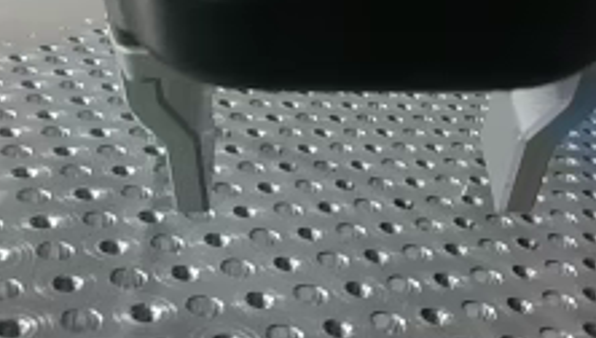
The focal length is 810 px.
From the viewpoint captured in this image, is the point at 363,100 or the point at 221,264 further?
the point at 363,100

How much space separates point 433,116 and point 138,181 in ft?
0.505

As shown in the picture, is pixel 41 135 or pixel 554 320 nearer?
pixel 554 320

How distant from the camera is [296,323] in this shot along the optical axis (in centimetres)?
19.1

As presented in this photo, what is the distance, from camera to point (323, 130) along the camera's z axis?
31.1 cm

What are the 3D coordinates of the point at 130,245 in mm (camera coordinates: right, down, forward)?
(-43, 19, 208)

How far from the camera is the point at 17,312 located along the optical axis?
0.174m

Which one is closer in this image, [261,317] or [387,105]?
[261,317]

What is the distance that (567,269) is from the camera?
0.246 meters

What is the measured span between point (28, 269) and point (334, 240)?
3.31 inches

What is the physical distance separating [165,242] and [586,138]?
227mm

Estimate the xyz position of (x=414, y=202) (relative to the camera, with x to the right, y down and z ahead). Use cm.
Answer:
(3.8, 1.1, 26.7)

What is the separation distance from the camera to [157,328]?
0.178 m

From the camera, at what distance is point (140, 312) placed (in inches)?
7.32

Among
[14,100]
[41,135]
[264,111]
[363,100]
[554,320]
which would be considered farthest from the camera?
[363,100]

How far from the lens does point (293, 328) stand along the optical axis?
0.189m

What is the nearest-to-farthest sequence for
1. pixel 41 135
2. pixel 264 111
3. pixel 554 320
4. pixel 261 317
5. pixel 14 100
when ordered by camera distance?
pixel 261 317 → pixel 554 320 → pixel 41 135 → pixel 14 100 → pixel 264 111

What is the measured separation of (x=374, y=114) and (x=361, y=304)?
5.83 inches

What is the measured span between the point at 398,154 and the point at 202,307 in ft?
0.428

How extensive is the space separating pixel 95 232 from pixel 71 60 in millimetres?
136

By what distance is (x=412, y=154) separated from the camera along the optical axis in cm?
30.5

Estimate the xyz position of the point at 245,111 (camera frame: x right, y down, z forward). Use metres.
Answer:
(-0.020, -0.022, 0.312)

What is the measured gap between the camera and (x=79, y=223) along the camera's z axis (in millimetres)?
212
